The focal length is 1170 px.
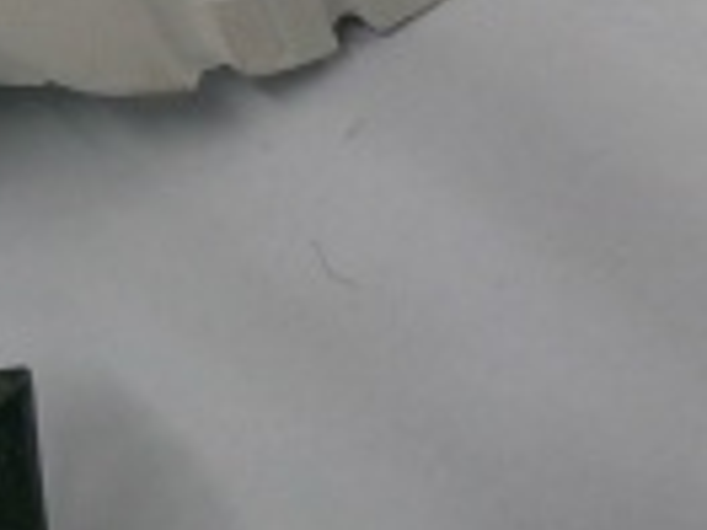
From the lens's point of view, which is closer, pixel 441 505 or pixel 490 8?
pixel 441 505

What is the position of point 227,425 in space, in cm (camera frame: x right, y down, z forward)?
(-1.2, 1.5, 11.1)

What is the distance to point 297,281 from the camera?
0.117 m

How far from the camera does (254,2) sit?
4.56 inches

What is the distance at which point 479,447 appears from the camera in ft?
0.350

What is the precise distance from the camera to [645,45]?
0.125 meters

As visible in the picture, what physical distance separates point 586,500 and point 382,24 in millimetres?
56

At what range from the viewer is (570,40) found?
0.414ft

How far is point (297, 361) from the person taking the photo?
11.3 centimetres

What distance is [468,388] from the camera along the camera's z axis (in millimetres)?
109

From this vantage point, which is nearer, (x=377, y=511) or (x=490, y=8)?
(x=377, y=511)

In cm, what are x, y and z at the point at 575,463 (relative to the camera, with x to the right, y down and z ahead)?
(2.0, 1.8, 10.5)

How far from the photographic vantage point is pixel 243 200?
0.402ft

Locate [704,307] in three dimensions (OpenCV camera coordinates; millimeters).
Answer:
(34, 4, 110)

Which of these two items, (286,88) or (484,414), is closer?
(484,414)

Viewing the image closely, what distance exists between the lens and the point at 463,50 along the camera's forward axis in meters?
0.127

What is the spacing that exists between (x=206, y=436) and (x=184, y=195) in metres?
0.027

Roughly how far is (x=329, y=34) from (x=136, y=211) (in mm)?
27

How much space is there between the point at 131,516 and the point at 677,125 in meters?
0.067

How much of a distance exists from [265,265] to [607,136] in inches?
1.48
